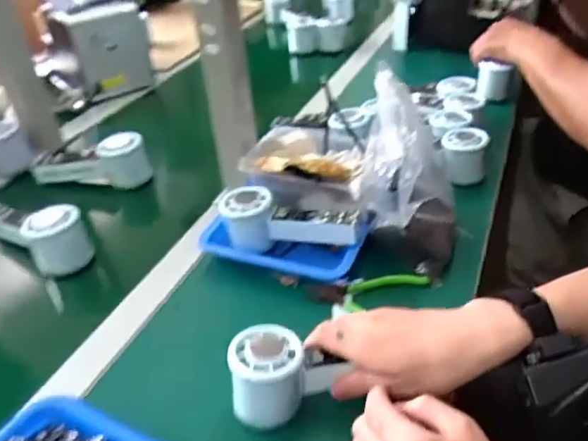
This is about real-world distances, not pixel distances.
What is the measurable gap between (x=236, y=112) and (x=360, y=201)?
0.275m

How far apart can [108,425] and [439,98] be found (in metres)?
0.639

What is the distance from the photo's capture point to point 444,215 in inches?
22.36

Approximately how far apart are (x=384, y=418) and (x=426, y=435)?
0.097ft

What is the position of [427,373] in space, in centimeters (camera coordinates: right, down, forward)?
(10.2, 11.7, 39.9)

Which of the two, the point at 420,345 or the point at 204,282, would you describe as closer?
the point at 420,345

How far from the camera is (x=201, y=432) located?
49.1 centimetres

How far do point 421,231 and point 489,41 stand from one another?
1.690ft

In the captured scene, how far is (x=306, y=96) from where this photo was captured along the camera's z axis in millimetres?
1774

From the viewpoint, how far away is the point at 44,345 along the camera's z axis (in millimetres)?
1094

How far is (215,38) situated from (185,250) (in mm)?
238

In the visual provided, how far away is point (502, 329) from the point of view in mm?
400

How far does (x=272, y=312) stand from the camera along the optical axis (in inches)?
20.94

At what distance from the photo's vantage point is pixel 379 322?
16.68 inches

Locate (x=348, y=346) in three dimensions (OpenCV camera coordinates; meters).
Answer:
(0.044, 0.100, 0.418)

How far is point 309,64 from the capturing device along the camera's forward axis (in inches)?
44.48

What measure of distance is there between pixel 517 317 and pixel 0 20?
0.720 metres

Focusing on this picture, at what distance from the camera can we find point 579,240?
2.667ft

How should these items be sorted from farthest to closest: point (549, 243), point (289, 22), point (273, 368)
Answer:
point (289, 22) → point (549, 243) → point (273, 368)

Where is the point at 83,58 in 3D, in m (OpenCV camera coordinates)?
(-0.382, -0.295, 0.993)

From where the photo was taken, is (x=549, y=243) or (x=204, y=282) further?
(x=549, y=243)

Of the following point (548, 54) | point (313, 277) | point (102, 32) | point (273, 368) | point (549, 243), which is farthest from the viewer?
point (102, 32)

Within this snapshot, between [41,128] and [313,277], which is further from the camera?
[41,128]
